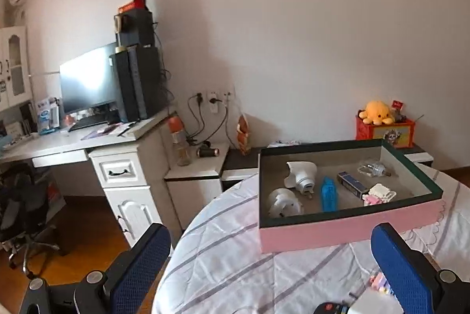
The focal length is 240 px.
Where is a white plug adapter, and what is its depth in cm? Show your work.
Position in the image: (302, 173)
Edges: (298, 191), (302, 161)
Size in the image = √((302 − 298)² + (191 − 161)²) = 30 px
Actual size ≈ 5.2 cm
Distance from the camera = focal length × actual size ÷ size in the image = 240 × 5.2 ÷ 30 = 41.6 cm
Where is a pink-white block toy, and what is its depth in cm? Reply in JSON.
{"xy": [379, 193], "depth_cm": 35.6}
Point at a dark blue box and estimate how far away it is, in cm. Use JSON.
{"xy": [353, 181], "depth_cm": 41.6}
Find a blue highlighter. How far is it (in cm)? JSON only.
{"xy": [329, 195], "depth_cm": 38.8}
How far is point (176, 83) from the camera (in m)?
1.316
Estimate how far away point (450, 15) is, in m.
1.119
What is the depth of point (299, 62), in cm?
128.6
